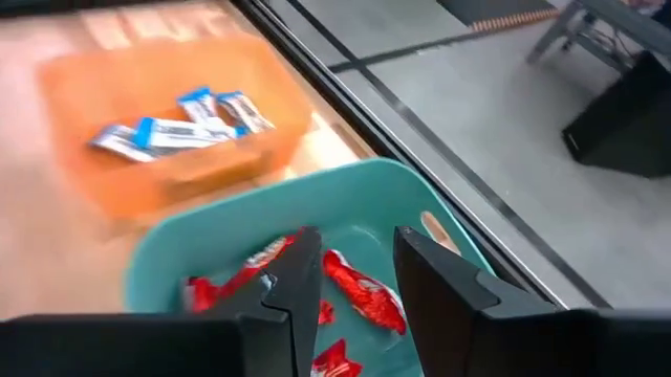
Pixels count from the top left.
Operator: Project the fingertip-to-red candy bar at x=375, y=302 vector onto the approach axis: how long is it? (Unit: m)
Robot: 0.113 m
Operator: find the forward offset of the teal basket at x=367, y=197 from the fingertips along the approach axis
(Unit: m)
Robot: 0.168 m
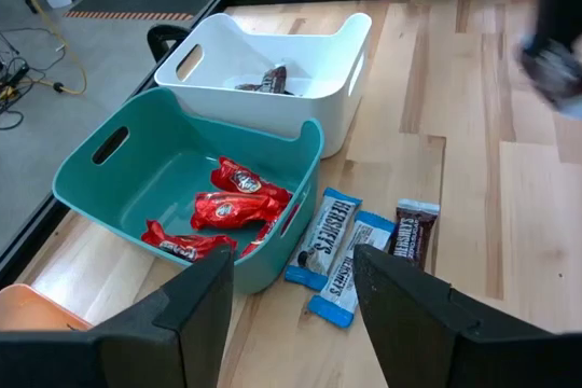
Operator: Project the fingertip-to-white basket at x=322, y=59 vector onto the approach axis: how long is it? (Unit: m)
Robot: 0.311 m
Operator: find the forward offset of the teal basket at x=134, y=174 from the fingertips along the approach axis
(Unit: m)
Robot: 0.243 m
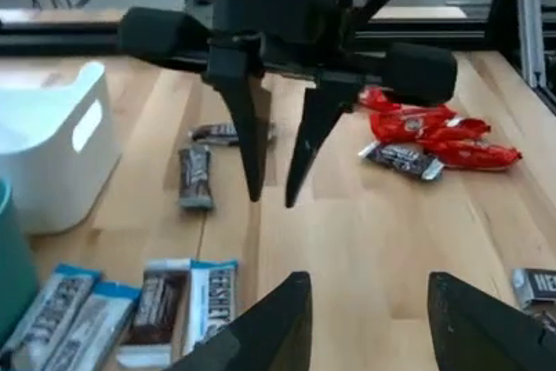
Operator: Project the fingertip-to-teal basket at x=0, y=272 vector onto the approach axis: how long is it? (Unit: m)
Robot: 0.127 m
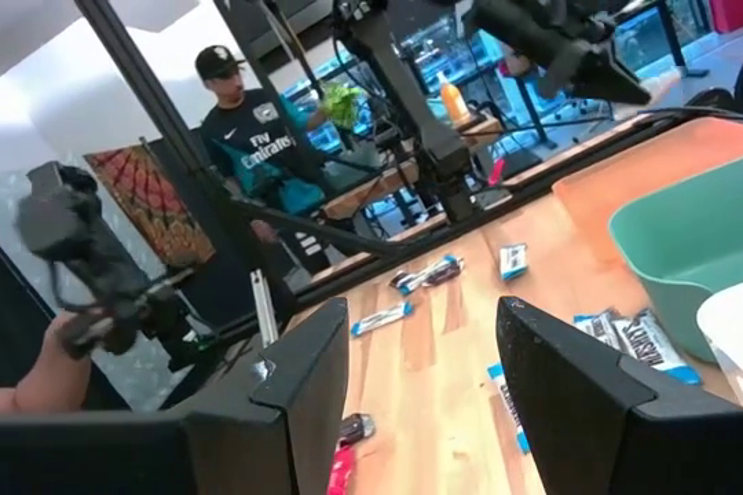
Operator: Project the fingertip-to-smooth teal plastic basket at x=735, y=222 vector onto the approach axis: how long is it? (Unit: m)
Robot: 0.249 m
